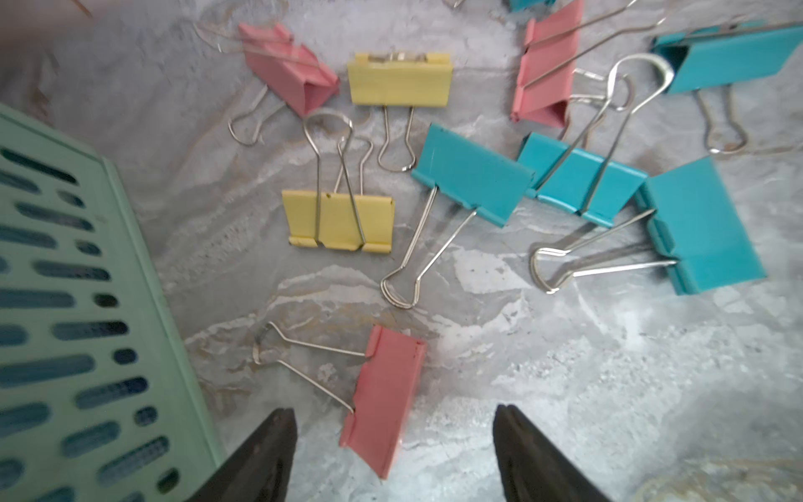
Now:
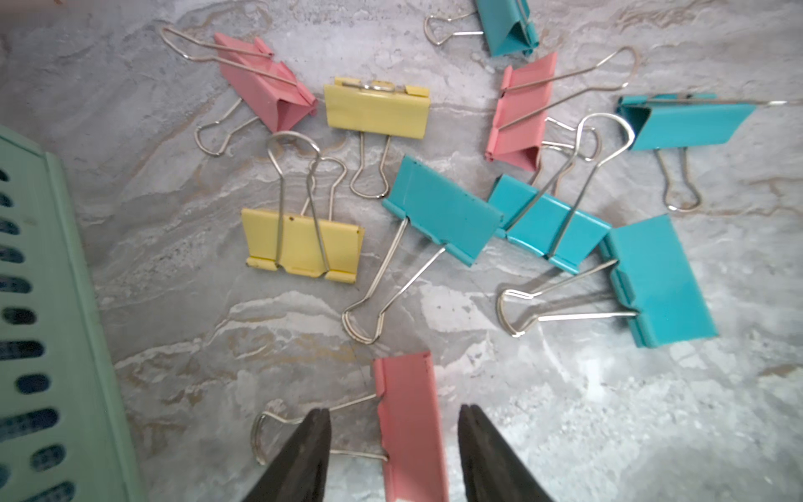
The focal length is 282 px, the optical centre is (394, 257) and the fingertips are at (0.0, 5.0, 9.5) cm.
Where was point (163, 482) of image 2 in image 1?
[236, 438]
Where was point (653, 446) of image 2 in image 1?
[695, 391]
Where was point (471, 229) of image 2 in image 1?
[501, 190]
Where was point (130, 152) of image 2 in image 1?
[173, 150]
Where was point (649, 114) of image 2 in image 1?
[688, 52]
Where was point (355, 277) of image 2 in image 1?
[390, 248]
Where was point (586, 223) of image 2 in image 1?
[620, 174]
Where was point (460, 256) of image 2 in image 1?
[491, 218]
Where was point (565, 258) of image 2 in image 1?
[599, 212]
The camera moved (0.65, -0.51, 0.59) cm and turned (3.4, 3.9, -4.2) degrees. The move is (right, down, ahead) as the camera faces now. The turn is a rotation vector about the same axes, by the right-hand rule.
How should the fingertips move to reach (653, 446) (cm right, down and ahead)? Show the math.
Same point in image 1: (695, 391)
Lens distortion: small, but non-square pixels can throw off triangulation
Estimated depth ≈ 11.9 cm
Right of the camera ≈ 11.0 cm
Down from the camera ≈ 7.5 cm
From the fingertips = (right, down, depth) − fingertips = (11.0, 7.5, 11.9) − (0.0, 5.0, 9.5) = (11.0, 2.5, 2.4) cm
If I closed now, would that point be between the fingertips? no
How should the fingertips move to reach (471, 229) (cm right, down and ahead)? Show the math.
Same point in image 1: (501, 190)
Lens distortion: small, but non-square pixels can throw off triangulation
Estimated depth ≈ 11.7 cm
Right of the camera = (x − centre x) × depth / focal length = (471 − 394) × 11.7 / 282 = 3.2 cm
Down from the camera = (y − centre y) × depth / focal length = (229 − 257) × 11.7 / 282 = -1.2 cm
From the fingertips = (right, down, depth) − fingertips = (3.2, -1.2, 11.7) − (0.0, 5.0, 9.5) = (3.2, -6.2, 2.2) cm
If I closed now, would that point be between the fingertips? no
